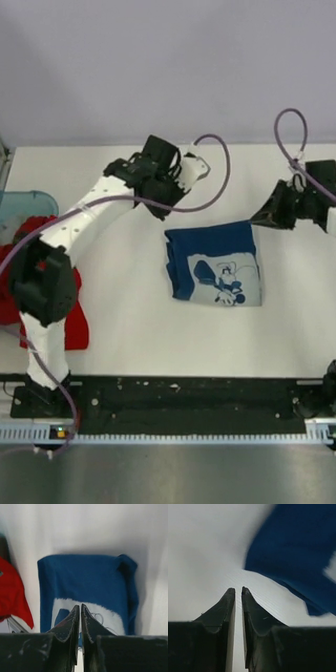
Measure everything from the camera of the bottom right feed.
depth at the navy shirt located at (307, 528): 9.1 inches
sideways offset of the navy shirt located at (307, 528) from fingertips: right 3.5 inches
